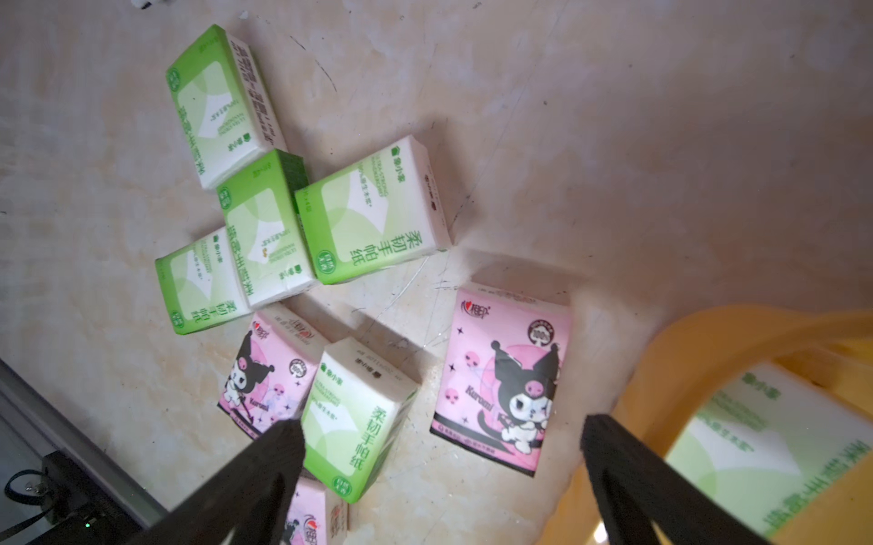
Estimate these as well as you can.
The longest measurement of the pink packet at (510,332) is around 7.3 centimetres.
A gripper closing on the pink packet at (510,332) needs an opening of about 5.0 centimetres.
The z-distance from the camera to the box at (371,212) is 15.3 centimetres.
